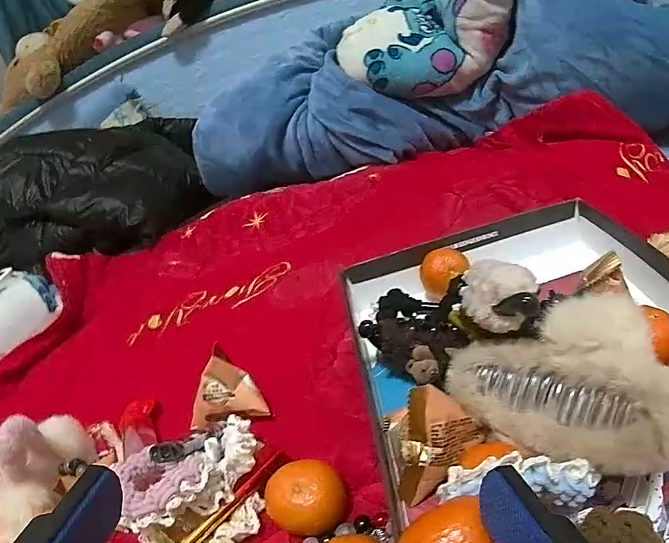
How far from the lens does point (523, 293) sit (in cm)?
16.1

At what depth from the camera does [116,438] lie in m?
0.27

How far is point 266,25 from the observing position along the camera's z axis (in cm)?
106.3

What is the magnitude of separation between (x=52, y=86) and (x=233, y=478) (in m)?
1.34

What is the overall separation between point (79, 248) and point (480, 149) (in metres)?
0.67

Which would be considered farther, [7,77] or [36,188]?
[7,77]

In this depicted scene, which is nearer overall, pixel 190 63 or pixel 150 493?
pixel 150 493

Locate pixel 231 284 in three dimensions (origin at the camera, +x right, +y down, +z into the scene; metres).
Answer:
(-0.112, 0.013, 0.461)

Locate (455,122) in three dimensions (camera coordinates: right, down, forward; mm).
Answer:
(193, -242, 638)

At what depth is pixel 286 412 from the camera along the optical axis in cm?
26.1

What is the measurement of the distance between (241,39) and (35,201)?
740mm

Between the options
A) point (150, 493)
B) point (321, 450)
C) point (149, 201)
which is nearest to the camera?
point (150, 493)

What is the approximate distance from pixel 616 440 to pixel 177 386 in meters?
0.31

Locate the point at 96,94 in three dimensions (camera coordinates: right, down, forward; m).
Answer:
(-0.705, -0.581, 1.092)

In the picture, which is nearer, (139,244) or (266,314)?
(266,314)

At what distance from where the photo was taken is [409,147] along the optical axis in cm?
63.8

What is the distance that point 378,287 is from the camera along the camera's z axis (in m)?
0.32

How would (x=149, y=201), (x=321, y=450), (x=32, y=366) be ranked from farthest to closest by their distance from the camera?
(x=149, y=201) > (x=32, y=366) > (x=321, y=450)

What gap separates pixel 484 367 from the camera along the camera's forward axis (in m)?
0.18

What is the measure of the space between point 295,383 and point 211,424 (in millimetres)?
71

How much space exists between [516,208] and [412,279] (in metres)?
0.17

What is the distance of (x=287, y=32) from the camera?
107.4cm

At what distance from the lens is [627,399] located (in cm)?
10.8
